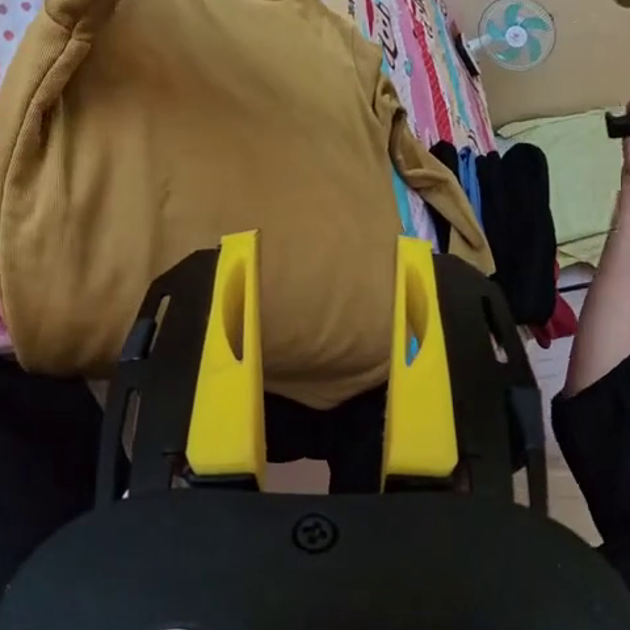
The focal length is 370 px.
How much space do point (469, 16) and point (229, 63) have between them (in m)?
1.947

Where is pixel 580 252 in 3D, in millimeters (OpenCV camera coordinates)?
(1726, -335, 2020)

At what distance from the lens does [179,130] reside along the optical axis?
23.7 cm

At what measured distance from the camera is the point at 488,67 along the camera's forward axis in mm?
1663

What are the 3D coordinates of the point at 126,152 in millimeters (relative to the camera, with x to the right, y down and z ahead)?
(-124, -99, 207)

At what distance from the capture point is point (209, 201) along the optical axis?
10.29 inches

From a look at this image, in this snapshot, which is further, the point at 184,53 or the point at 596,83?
the point at 596,83

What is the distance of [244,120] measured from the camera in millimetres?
288

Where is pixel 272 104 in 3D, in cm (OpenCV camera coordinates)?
(-4.3, -19.8, 31.4)

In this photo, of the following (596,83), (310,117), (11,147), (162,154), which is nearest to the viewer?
(11,147)

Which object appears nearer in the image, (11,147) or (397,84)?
(11,147)

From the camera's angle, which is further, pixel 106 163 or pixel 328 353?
pixel 328 353

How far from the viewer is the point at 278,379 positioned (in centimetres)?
40.2

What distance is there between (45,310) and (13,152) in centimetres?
9.2

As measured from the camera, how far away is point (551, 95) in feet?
6.050

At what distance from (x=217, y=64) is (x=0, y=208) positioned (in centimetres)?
21.2

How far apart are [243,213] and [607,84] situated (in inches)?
108.89

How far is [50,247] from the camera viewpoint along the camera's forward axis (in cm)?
18.1

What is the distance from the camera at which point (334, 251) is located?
0.382 meters

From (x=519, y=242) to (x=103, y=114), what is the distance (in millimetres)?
743

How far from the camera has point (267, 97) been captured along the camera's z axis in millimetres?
309

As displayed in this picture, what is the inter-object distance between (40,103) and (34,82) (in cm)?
1.3

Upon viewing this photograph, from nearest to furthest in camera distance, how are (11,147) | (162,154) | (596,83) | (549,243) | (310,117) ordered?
1. (11,147)
2. (162,154)
3. (310,117)
4. (549,243)
5. (596,83)
